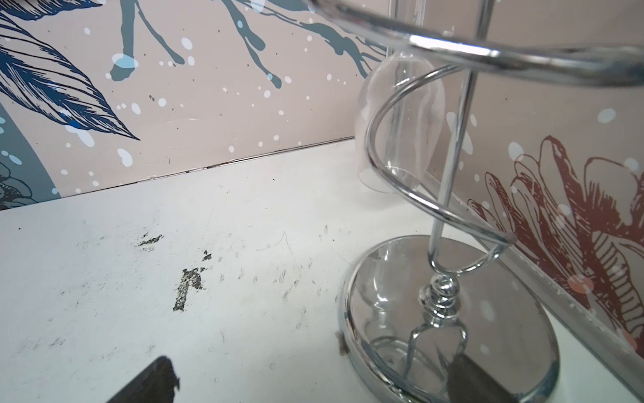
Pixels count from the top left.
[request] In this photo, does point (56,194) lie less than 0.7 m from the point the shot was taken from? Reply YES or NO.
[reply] YES
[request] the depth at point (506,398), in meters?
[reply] I'd say 0.073 m.
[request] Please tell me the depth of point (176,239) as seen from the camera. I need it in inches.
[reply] Around 12.1 in.
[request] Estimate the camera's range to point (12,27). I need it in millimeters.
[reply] Approximately 330 mm.
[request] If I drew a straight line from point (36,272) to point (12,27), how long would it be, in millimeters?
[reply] ~284 mm
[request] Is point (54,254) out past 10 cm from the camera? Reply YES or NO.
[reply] YES
